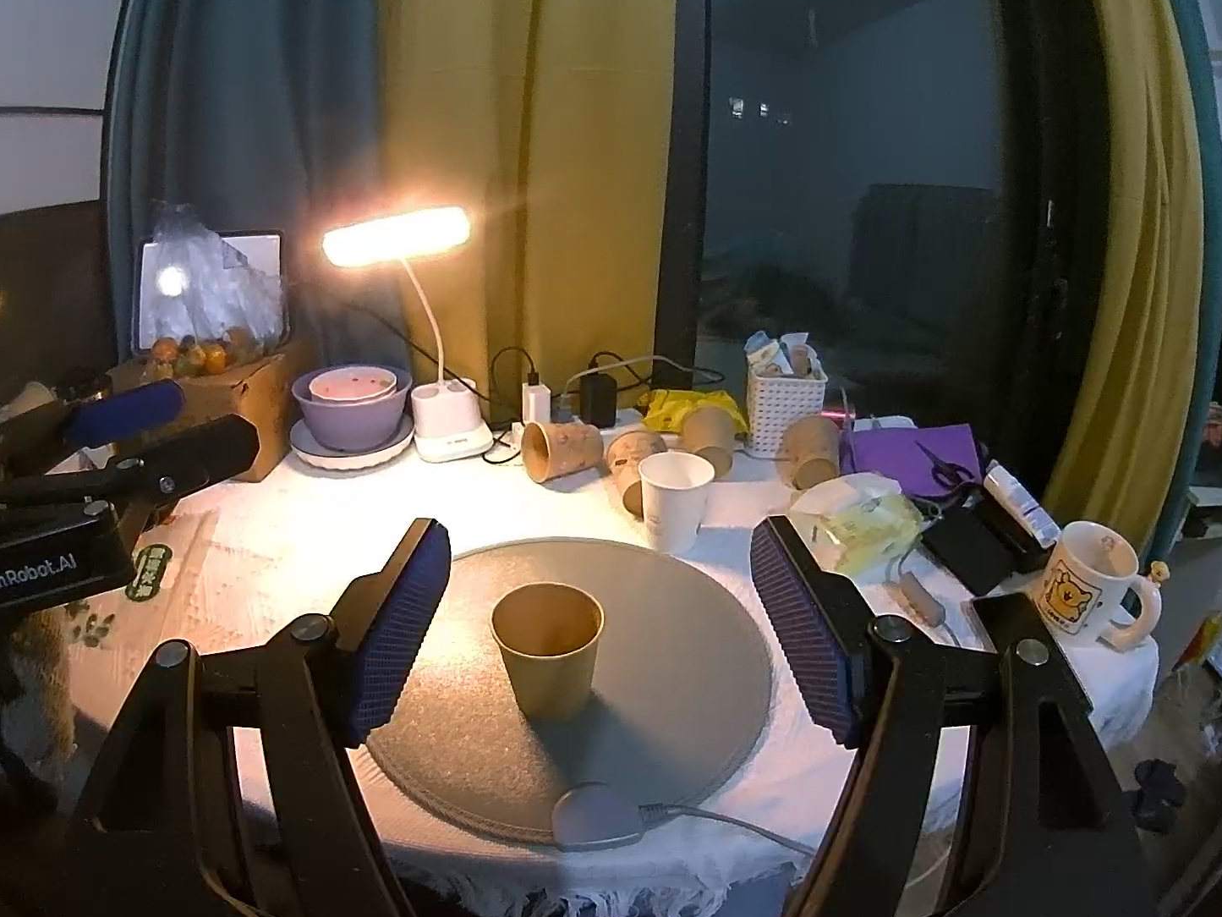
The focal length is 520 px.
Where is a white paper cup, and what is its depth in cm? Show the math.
Pixel: (675, 478)
Endpoints: (654, 548), (682, 451)
Size in pixels = sqrt((682 - 654)**2 + (548 - 451)**2) = 101 px
Real size ~ 10.0 cm
Depth = focal length * real size / size in pixels = 520 * 10.0 / 101 = 51.5 cm
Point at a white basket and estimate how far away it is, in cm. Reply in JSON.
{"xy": [778, 401], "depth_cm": 64.2}
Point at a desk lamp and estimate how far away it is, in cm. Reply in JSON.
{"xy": [449, 428], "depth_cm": 67.4}
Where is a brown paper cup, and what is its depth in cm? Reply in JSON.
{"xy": [548, 627], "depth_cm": 32.1}
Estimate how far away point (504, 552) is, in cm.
47.3
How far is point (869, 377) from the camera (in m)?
0.915
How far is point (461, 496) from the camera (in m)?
0.568
